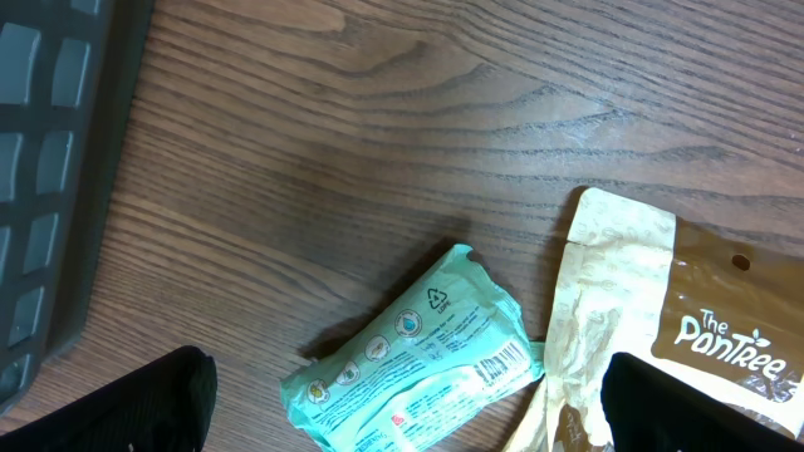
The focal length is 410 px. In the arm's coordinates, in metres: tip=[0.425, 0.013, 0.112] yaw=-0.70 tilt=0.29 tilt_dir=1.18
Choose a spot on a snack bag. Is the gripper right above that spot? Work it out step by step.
Snack bag: pixel (680, 296)
Spot straight below the gripper: (422, 252)
Gap right in the image ≈ 0.111 m
Gap up in the image ≈ -0.008 m
Image right, in the arm's axes = (cos(yaw), sin(yaw)) = (cos(-0.70), sin(-0.70)) = (0.765, -0.644)
Image up, in the arm's axes = (-sin(yaw), cos(yaw)) = (0.644, 0.765)
Move = gap right × image right + gap up × image up = 0.111 × (0.765, -0.644) + (-0.008) × (0.644, 0.765) = (0.080, -0.078) m
Target = tip + move = (0.425, 0.013) + (0.080, -0.078) = (0.505, -0.065) m
Distance to move = √(0.080² + (-0.078)²) = 0.112 m
Lined up (within 0.02 m)? 0.112 ≥ 0.02, so no
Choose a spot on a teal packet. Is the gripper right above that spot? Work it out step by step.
Teal packet: pixel (442, 355)
Spot straight below the gripper: (422, 252)
Gap right in the image ≈ 0.012 m
Gap up in the image ≈ -0.044 m
Image right, in the arm's axes = (cos(yaw), sin(yaw)) = (cos(-0.70), sin(-0.70)) = (0.765, -0.644)
Image up, in the arm's axes = (-sin(yaw), cos(yaw)) = (0.644, 0.765)
Move = gap right × image right + gap up × image up = 0.012 × (0.765, -0.644) + (-0.044) × (0.644, 0.765) = (-0.019, -0.041) m
Target = tip + move = (0.425, 0.013) + (-0.019, -0.041) = (0.406, -0.028) m
Distance to move = √((-0.019)² + (-0.041)²) = 0.045 m
Lined up (within 0.02 m)? 0.045 ≥ 0.02, so no
